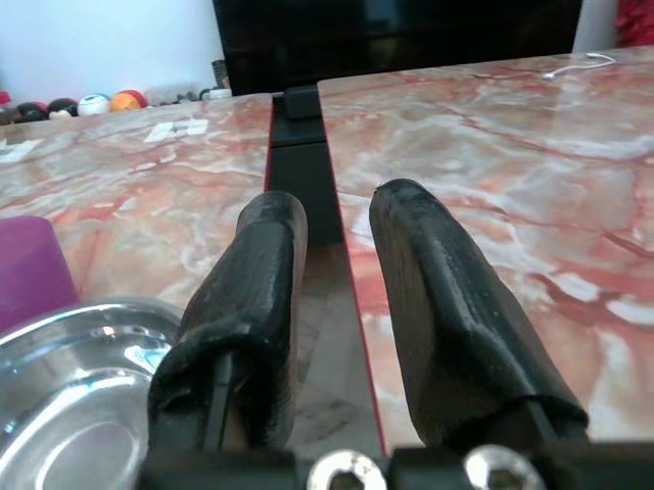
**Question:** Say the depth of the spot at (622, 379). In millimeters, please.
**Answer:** 192 millimeters

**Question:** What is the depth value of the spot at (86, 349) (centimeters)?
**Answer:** 21.8 centimeters

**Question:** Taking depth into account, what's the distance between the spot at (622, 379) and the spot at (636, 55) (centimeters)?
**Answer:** 92.5 centimeters

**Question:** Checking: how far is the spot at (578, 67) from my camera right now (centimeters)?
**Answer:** 78.5 centimeters

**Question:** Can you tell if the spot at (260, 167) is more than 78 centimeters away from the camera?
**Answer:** nope

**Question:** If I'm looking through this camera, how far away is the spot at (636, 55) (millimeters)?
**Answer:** 835 millimeters

